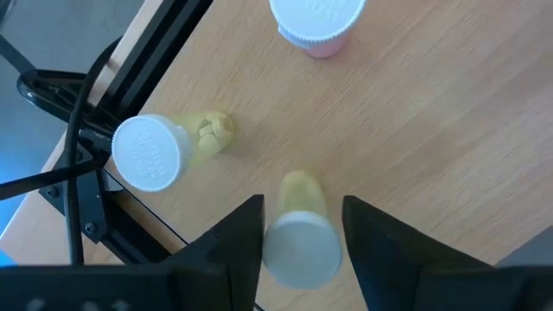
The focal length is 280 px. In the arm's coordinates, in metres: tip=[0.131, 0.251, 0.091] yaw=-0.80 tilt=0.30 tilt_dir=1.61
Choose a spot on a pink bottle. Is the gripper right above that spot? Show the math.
Pink bottle: at (314, 22)
Where the gripper would land: (304, 207)
Offset right in the image ≈ 0.005 m
Offset up in the image ≈ 0.060 m
Image right, in the arm's axes = (cos(yaw), sin(yaw)) = (cos(-0.80), sin(-0.80)) = (0.697, -0.717)
Image up, in the arm's axes = (-sin(yaw), cos(yaw)) = (0.717, 0.697)
Move = offset right × image right + offset up × image up = 0.005 × (0.697, -0.717) + 0.060 × (0.717, 0.697) = (0.047, 0.038) m
New position = tip + move = (0.131, 0.251) + (0.047, 0.038) = (0.178, 0.289) m
Distance to move = √(0.047² + 0.038²) = 0.060 m
Lined up (within 0.02 m)? 0.060 ≥ 0.02, so no
